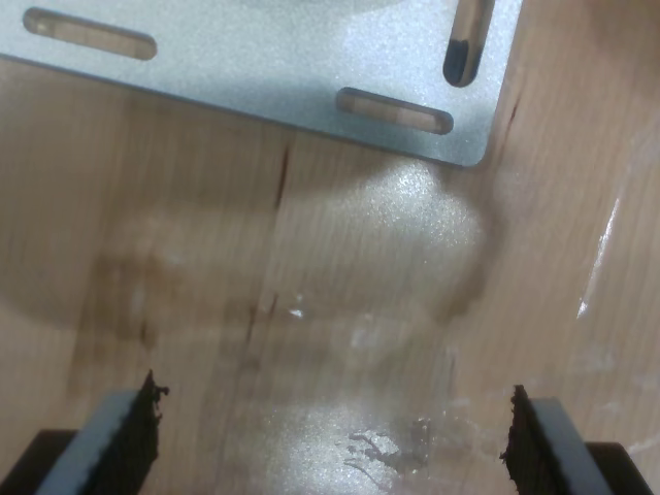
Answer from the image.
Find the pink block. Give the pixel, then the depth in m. I can't spot any pink block.
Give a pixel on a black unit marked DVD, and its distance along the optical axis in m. I don't see the black unit marked DVD anywhere in the frame.
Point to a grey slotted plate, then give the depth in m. (269, 61), 0.172 meters
